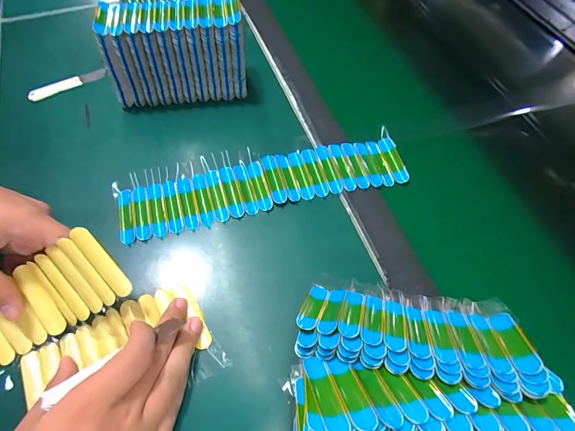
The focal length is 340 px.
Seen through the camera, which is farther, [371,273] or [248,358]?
[371,273]

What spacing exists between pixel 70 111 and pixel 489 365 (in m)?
0.49

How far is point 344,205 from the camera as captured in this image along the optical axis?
1.201 ft

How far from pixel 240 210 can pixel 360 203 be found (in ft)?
0.42

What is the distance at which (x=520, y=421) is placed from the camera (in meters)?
0.20

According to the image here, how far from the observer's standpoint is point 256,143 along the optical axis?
1.301 ft

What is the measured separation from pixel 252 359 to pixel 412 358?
0.13 metres

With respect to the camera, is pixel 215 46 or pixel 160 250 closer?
pixel 160 250

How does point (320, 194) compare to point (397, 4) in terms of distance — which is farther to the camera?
point (397, 4)

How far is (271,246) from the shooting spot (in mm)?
337

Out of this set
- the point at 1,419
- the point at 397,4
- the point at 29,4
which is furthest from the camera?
the point at 397,4

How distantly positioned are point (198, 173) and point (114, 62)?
0.15m

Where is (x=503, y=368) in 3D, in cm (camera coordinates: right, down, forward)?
(13.5, 9.7, 22.7)

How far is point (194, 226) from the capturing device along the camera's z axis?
0.34 meters

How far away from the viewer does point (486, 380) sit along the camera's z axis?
0.22 meters

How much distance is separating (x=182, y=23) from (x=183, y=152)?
13.2cm

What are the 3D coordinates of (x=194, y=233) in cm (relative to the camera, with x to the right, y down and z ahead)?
(-9.3, 1.8, 33.5)

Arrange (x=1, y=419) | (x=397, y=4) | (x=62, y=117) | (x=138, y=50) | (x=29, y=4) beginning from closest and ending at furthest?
(x=1, y=419) → (x=138, y=50) → (x=62, y=117) → (x=29, y=4) → (x=397, y=4)

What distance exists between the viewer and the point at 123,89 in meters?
0.39

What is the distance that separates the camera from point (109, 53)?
0.35 m

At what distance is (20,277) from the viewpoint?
264 millimetres

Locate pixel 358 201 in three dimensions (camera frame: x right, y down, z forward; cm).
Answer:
(7.4, -1.5, 36.8)

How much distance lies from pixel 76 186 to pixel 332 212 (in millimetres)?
274
